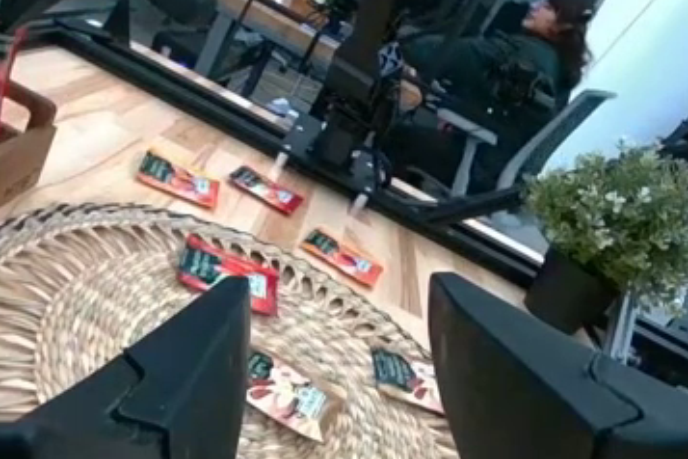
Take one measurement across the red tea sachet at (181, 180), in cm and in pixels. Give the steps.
True size ≈ 7.5 cm
Opposite edges: (140, 163), (217, 196)
Size in the image = √((217 - 140)² + (196 - 163)²) = 84 px
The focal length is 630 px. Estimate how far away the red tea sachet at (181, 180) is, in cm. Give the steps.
Distance = focal length × true size / size in the image = 630 × 7.5 / 84 = 56.2 cm
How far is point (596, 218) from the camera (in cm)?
57.5
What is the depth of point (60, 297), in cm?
36.0
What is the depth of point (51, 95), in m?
0.61
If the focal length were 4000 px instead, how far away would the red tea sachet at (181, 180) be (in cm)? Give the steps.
Distance = focal length × true size / size in the image = 4000 × 7.5 / 84 = 357.1 cm
